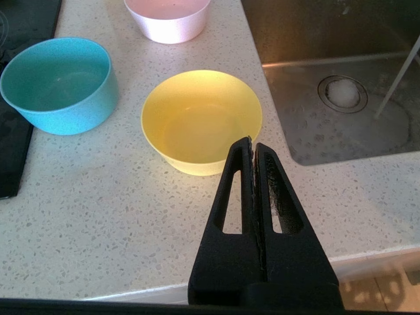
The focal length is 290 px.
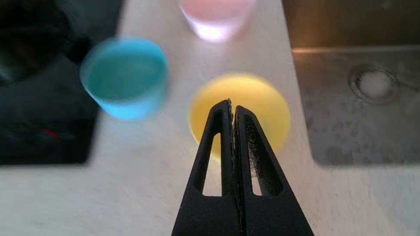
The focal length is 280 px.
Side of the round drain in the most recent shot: right.
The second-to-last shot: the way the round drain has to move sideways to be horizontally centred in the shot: left.
